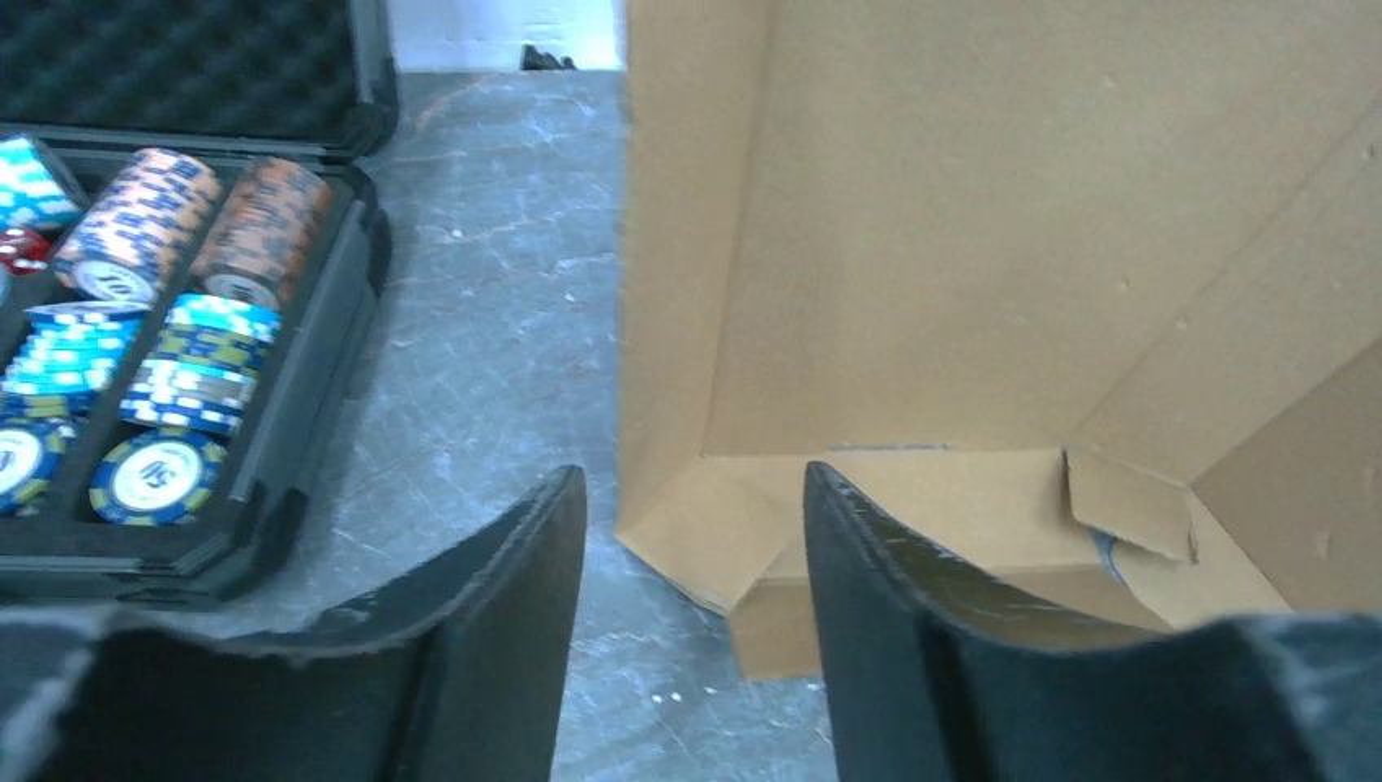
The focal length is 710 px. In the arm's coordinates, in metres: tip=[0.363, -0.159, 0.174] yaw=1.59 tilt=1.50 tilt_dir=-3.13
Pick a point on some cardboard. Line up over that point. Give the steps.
Cardboard: at (1004, 227)
Where the gripper would land: (664, 670)
Offset right in the picture: about 0.106 m
Offset up in the picture: about 0.107 m
Picture right, in the arm's axes = (cos(yaw), sin(yaw)) = (cos(1.59), sin(1.59)) = (-0.019, 1.000)
Picture up, in the arm's axes = (-sin(yaw), cos(yaw)) = (-1.000, -0.019)
Move = offset right * picture right + offset up * picture up = 0.106 * (-0.019, 1.000) + 0.107 * (-1.000, -0.019) = (-0.109, 0.104) m
New position = tip + move = (0.363, -0.159) + (-0.109, 0.104) = (0.254, -0.055) m
Distance to move = sqrt((-0.109)^2 + 0.104^2) = 0.151 m
Already lined up (within 0.02 m)? 0.151 >= 0.02, so no
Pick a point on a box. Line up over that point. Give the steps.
Box: at (227, 82)
Where the gripper would land: (664, 670)
Offset right in the picture: about -0.225 m
Offset up in the picture: about 0.257 m
Picture right, in the arm's axes = (cos(yaw), sin(yaw)) = (cos(1.59), sin(1.59)) = (-0.019, 1.000)
Picture up, in the arm's axes = (-sin(yaw), cos(yaw)) = (-1.000, -0.019)
Move = offset right * picture right + offset up * picture up = -0.225 * (-0.019, 1.000) + 0.257 * (-1.000, -0.019) = (-0.253, -0.230) m
New position = tip + move = (0.363, -0.159) + (-0.253, -0.230) = (0.110, -0.389) m
Distance to move = sqrt((-0.253)^2 + (-0.230)^2) = 0.342 m
Already lined up (within 0.02 m)? 0.342 >= 0.02, so no
